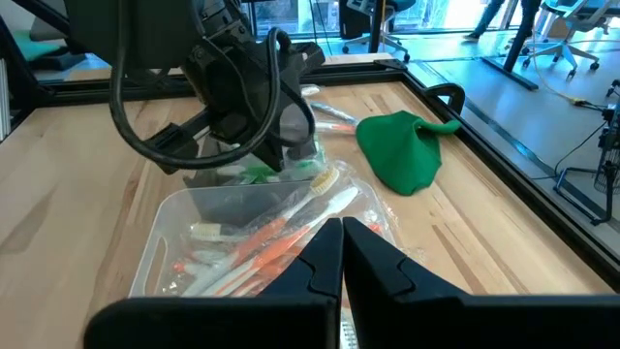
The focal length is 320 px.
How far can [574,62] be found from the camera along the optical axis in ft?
10.561

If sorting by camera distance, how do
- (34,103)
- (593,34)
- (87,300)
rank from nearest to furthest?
(87,300)
(34,103)
(593,34)

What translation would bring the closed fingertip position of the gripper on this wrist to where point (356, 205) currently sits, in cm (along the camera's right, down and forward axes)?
(2.5, 0.9, 16.9)

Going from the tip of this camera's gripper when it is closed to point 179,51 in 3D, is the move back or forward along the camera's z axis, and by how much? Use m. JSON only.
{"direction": "forward", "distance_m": 0.072}

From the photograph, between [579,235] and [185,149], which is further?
[579,235]

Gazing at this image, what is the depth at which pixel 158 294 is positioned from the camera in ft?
0.830

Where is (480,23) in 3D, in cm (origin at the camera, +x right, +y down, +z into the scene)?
(195.4, -177.8, 367.1)

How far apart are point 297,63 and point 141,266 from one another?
19.9 centimetres

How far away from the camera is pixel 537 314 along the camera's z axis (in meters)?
0.034

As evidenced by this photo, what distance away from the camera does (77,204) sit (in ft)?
1.261

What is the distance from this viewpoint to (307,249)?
7.8 cm

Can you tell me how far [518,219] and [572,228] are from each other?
5.2cm

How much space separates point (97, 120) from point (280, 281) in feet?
2.026

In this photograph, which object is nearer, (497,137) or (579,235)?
(579,235)

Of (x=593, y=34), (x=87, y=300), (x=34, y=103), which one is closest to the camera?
(x=87, y=300)

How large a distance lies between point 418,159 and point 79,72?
73.5 cm

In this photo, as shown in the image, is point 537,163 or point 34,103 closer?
point 34,103

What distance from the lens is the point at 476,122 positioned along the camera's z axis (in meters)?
2.365

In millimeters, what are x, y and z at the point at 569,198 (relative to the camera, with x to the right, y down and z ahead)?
(1376, 132, 1681)

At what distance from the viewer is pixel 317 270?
0.066m

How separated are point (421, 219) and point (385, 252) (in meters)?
0.326

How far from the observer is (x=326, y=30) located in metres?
3.568

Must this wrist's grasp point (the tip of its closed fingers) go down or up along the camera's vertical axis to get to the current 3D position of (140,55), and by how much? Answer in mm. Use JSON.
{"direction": "up", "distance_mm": 83}

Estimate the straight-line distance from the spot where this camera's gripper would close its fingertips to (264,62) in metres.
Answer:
0.157

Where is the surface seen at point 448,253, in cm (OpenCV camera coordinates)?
(14.5, 8.7, 34.2)

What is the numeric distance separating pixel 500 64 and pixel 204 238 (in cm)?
378.0

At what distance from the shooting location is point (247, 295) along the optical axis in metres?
0.256
